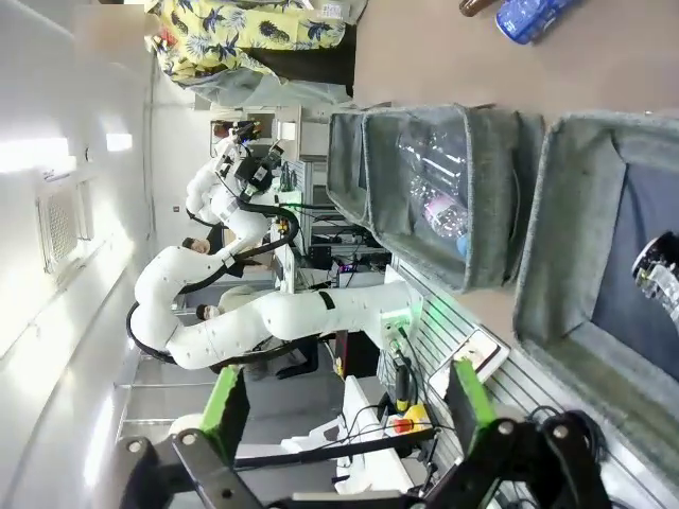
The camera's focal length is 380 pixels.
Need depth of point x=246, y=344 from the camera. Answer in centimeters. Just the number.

92.6

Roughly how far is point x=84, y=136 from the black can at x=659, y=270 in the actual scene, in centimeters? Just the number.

410.8

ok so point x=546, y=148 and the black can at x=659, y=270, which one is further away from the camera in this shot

point x=546, y=148

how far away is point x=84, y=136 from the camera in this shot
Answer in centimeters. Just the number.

301.4

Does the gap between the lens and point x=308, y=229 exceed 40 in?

Yes.

